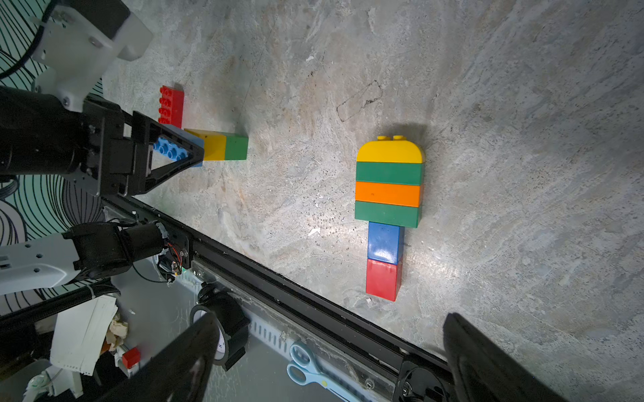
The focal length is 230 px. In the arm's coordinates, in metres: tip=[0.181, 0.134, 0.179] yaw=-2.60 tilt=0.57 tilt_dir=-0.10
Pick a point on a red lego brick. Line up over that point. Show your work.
Red lego brick: at (383, 274)
Going straight down, the gripper lands at: (397, 234)
Gap right in the image: about -0.013 m
Gap up in the image: about -0.041 m
Image right, in the arm's axes = (cos(yaw), sin(yaw)) = (cos(-2.60), sin(-2.60)) = (-0.857, -0.516)
Image up, in the arm's axes = (-sin(yaw), cos(yaw)) = (0.516, -0.857)
Move = gap right * image right + gap up * image up = -0.013 * (-0.857, -0.516) + (-0.041) * (0.516, -0.857) = (-0.010, 0.042) m
Target = tip + move = (0.181, 0.134) + (-0.010, 0.042) = (0.171, 0.176) m
Length of the move = sqrt((-0.010)^2 + 0.042^2) = 0.043 m
Lined up before moving (within 0.02 m)? 0.043 >= 0.02, so no
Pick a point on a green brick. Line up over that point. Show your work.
Green brick: at (387, 214)
Going straight down, the gripper lands at: (397, 234)
Gap right in the image: about -0.010 m
Gap up in the image: about 0.019 m
Image right, in the arm's axes = (cos(yaw), sin(yaw)) = (cos(-2.60), sin(-2.60)) = (-0.857, -0.516)
Image up, in the arm's axes = (-sin(yaw), cos(yaw)) = (0.516, -0.857)
Move = gap right * image right + gap up * image up = -0.010 * (-0.857, -0.516) + 0.019 * (0.516, -0.857) = (0.018, -0.011) m
Target = tip + move = (0.181, 0.134) + (0.018, -0.011) = (0.199, 0.123) m
Length of the move = sqrt(0.018^2 + (-0.011)^2) = 0.021 m
Lined up before moving (within 0.02 m)? 0.021 >= 0.02, so no
